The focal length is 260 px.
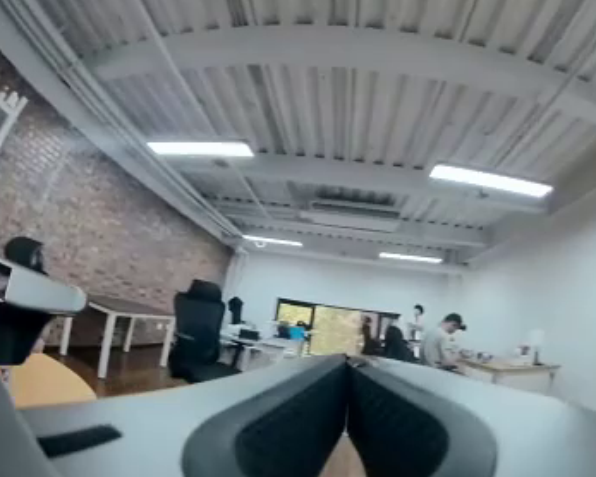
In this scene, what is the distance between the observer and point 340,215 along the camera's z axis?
3.599 m

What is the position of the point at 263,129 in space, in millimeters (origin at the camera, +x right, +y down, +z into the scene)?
(-385, -1138, 2645)

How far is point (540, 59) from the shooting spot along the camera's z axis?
3.479 ft

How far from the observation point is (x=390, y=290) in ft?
14.456

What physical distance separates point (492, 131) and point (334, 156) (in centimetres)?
168.3

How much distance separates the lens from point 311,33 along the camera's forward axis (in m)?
1.408

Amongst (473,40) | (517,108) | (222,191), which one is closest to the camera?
(473,40)

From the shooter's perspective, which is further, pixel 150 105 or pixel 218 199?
pixel 218 199

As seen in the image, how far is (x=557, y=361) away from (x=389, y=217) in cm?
279.9

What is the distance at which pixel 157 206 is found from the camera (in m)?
3.689

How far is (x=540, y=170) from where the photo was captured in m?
2.047

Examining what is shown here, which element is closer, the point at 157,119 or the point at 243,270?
the point at 157,119

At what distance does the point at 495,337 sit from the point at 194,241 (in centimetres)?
524.6

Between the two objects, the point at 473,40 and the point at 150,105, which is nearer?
the point at 473,40

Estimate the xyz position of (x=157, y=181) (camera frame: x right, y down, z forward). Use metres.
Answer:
(-1.953, -0.766, 3.447)

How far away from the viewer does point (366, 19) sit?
1.304 m

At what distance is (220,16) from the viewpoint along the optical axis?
1.481 metres

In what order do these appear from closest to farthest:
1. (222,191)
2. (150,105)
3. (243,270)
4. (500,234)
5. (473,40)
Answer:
(473,40)
(150,105)
(500,234)
(222,191)
(243,270)

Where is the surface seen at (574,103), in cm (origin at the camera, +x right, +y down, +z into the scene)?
(183.9, -93.7, 103.4)

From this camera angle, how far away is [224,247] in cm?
543.7

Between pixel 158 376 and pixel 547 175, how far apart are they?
16.184ft

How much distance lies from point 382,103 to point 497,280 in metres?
3.225

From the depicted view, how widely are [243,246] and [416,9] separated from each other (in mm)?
4625
